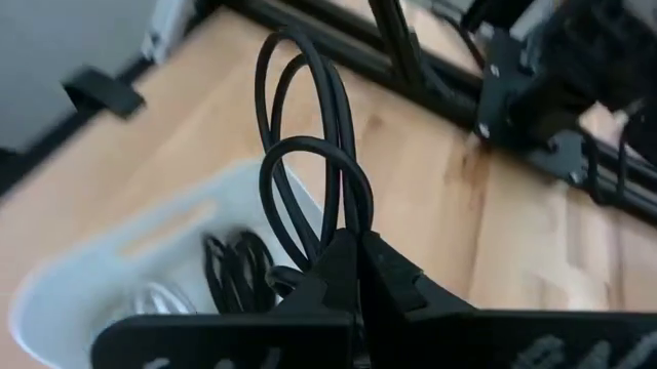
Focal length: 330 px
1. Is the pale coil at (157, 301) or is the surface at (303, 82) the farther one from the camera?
The surface at (303, 82).
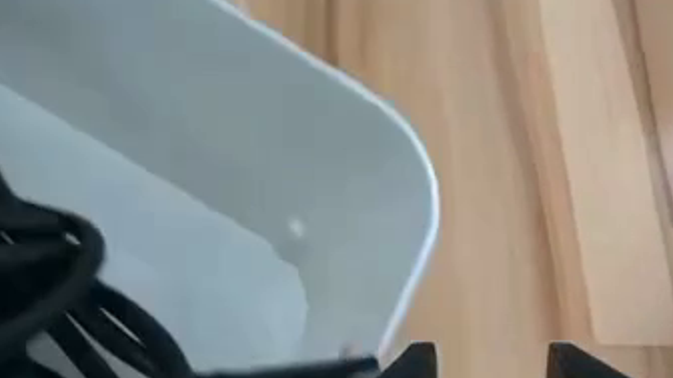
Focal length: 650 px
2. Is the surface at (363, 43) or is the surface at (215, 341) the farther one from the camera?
The surface at (363, 43).
